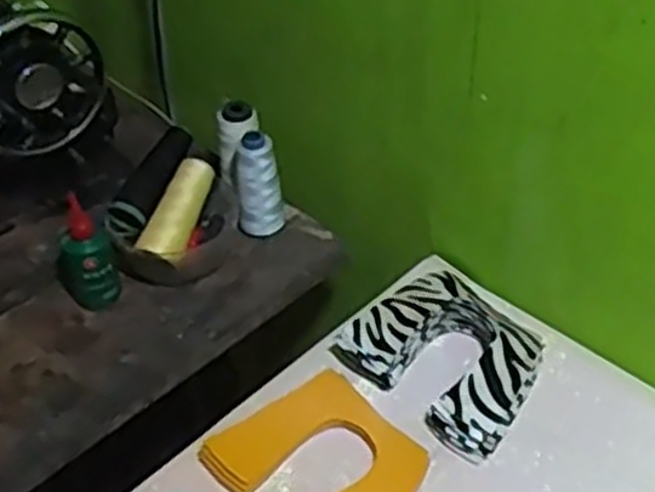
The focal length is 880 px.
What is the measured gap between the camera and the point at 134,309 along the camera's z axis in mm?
891

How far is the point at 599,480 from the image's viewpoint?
0.71m

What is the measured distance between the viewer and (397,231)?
0.92 metres

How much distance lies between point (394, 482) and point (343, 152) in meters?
0.38

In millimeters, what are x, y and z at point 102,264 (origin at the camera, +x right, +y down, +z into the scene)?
(-202, 16, 855)

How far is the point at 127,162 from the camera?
1068 millimetres

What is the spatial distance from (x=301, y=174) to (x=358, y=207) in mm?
101

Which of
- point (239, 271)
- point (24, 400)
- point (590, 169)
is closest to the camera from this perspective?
point (590, 169)

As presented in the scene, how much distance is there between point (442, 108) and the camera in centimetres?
81.1

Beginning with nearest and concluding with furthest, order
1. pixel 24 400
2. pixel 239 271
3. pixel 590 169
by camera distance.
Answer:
pixel 590 169 < pixel 24 400 < pixel 239 271

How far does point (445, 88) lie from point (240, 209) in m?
0.26

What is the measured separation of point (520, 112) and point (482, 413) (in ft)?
0.84

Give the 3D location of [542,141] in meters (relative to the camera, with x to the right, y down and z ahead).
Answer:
(0.182, -0.089, 0.734)

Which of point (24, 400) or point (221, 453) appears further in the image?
point (24, 400)

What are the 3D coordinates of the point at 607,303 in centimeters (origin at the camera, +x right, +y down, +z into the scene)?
(25.3, 5.3, 77.9)

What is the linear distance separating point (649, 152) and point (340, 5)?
348 mm

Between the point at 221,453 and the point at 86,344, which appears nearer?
the point at 221,453

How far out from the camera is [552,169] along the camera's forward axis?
743 mm

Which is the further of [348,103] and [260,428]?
[348,103]

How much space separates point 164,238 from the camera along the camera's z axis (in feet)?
2.89

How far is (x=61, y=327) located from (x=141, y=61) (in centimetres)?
43.1

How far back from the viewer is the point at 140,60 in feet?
3.89

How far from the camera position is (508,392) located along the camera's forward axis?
729mm
